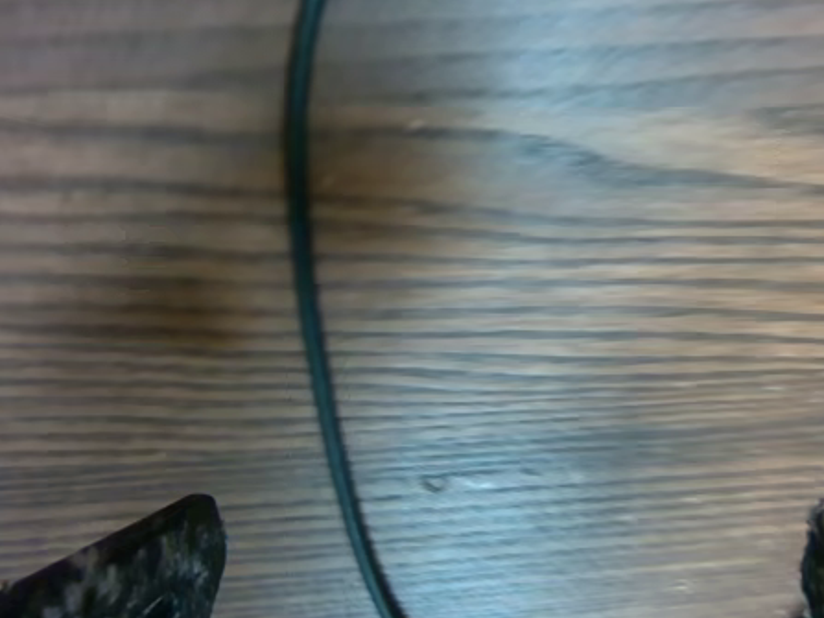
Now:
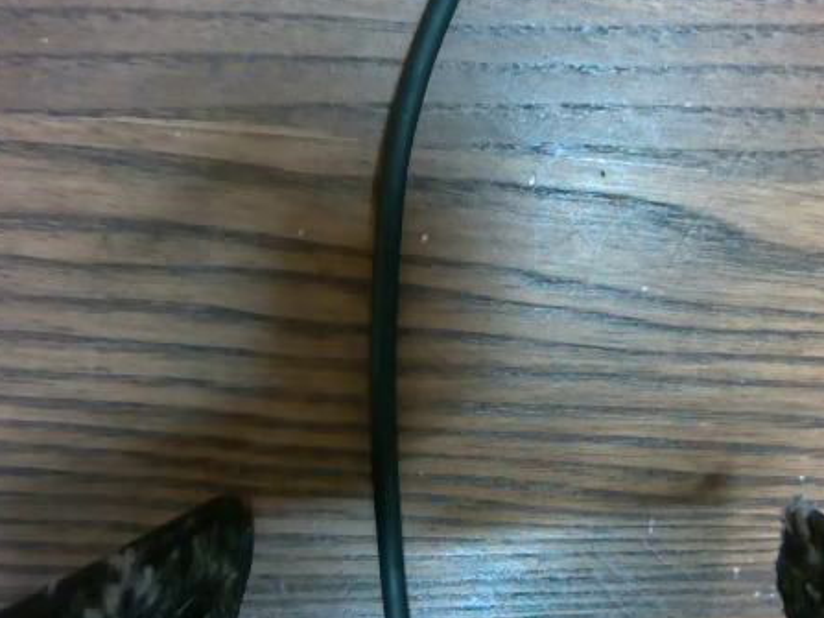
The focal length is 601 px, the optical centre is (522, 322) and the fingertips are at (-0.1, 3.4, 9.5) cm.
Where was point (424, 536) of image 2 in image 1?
[356, 415]
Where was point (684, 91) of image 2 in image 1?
[542, 36]
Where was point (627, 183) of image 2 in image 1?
[498, 120]
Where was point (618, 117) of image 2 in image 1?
[485, 63]
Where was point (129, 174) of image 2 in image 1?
[78, 140]
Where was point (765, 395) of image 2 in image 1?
[629, 291]
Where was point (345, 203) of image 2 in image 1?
[259, 155]
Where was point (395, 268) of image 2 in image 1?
[306, 206]
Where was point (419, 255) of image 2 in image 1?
[325, 194]
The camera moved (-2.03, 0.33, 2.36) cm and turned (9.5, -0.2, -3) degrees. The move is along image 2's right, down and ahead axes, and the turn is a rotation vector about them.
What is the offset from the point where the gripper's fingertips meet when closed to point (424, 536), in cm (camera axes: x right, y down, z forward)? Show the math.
Same point in image 1: (356, 415)
Lens distortion: small
Corrected for the turn = (356, 415) rotated by (-9.5, 0.2, 3) degrees = (344, 511)
Parallax in x = 344 - 424 = -80 px
Pixels from centre = 344 - 522 = -178 px
Depth = (focal length * move right - pixels from centre * move ahead) / parallax = (601 * (-2.03) - (-178) * 2.36) / (-80) = (-1220.03 - (-420.08)) / (-80) = -799.95 / (-80) = 10.0 cm
Right of the camera = (x - centre x) * depth / focal length = (424 - 522) * 10.0 / 601 = -1.6 cm
Down from the camera = (y - centre y) * depth / focal length = (536 - 322) * 10.0 / 601 = 3.6 cm
Offset = (right, down, depth) - fingertips = (-1.6, 3.6, 10.0) - (-0.1, 3.4, 9.5) = (-1.5, 0.2, 0.5) cm
Between the fingers? yes
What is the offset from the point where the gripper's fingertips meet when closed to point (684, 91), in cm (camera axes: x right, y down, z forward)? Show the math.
Same point in image 1: (542, 36)
Lens distortion: small
Corrected for the turn = (542, 36) rotated by (-9.5, 0.2, 3) degrees = (554, 152)
Parallax in x = 554 - 684 = -130 px
Pixels from centre = 554 - 522 = 32 px
Depth = (focal length * move right - pixels from centre * move ahead) / parallax = (601 * (-2.03) - 32 * 2.36) / (-130) = (-1220.03 - 75.52) / (-130) = -1295.55 / (-130) = 10.0 cm
Right of the camera = (x - centre x) * depth / focal length = (684 - 522) * 10.0 / 601 = 2.7 cm
Down from the camera = (y - centre y) * depth / focal length = (91 - 322) * 10.0 / 601 = -3.8 cm
Offset = (right, down, depth) - fingertips = (2.7, -3.8, 10.0) - (-0.1, 3.4, 9.5) = (2.8, -7.2, 0.5) cm
Between the fingers? no
